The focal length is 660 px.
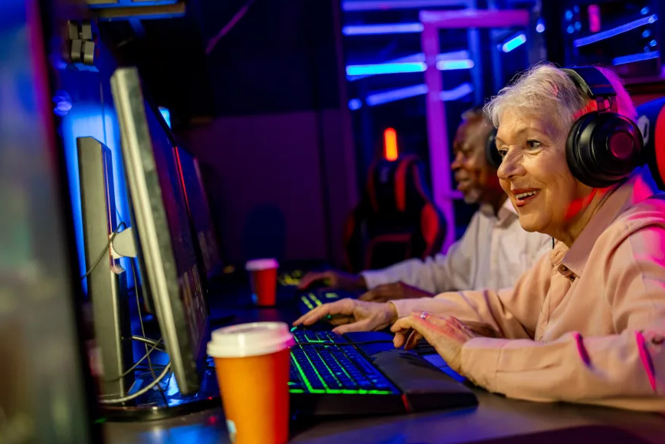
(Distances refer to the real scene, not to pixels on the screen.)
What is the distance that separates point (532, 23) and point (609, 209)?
322 cm

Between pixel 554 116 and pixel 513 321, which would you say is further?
pixel 513 321

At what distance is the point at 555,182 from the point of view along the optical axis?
1090 millimetres

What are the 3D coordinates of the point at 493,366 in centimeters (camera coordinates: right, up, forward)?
(21, -19, 86)

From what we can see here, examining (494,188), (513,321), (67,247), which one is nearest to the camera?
(67,247)

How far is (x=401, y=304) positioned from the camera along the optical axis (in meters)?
1.38

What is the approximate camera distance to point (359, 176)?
4.68 meters

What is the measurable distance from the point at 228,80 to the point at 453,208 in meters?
1.64

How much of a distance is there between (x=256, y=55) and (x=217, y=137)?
0.51m

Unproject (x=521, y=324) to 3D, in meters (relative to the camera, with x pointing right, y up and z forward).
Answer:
(0.38, -0.21, 1.34)

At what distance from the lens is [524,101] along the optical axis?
3.65 ft

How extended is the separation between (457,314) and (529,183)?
351 millimetres

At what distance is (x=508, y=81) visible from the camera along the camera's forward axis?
53.3 inches

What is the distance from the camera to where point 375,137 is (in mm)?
6085

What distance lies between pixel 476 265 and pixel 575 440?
1.74 metres

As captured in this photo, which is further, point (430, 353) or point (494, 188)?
point (494, 188)

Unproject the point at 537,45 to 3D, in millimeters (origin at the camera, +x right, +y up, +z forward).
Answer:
(1198, 1031, 3857)

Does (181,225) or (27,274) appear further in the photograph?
(181,225)

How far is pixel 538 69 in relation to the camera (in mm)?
1138

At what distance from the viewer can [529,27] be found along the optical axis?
3.97 m

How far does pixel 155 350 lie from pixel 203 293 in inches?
8.2

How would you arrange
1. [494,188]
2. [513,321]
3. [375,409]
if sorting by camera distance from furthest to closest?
[494,188], [513,321], [375,409]

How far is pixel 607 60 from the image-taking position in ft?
9.56
